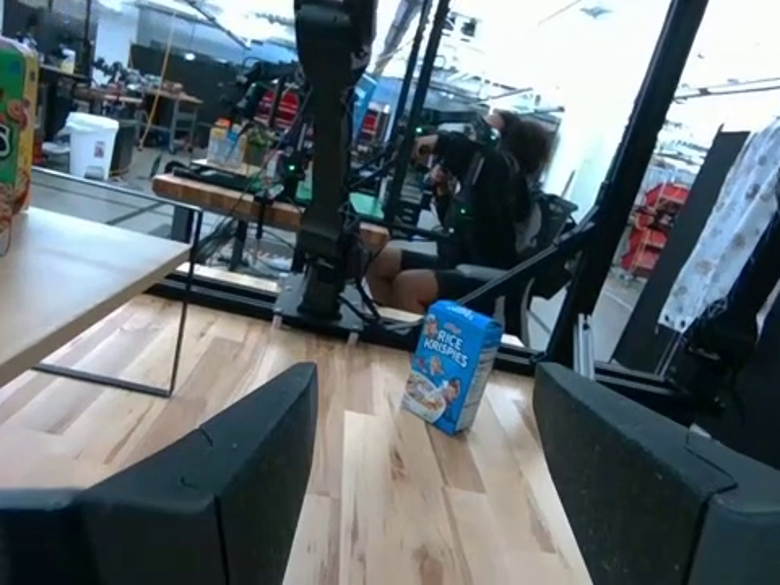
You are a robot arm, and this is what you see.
How wide do my fingers need to spread to hold the blue box, in cm? Leave out the unit.

8.1

What is the maximum extent of the blue box, in cm? Leave out the unit.

13.1

What's the distance from my viewpoint to the blue box, in cm? Leave out the unit.

54.8

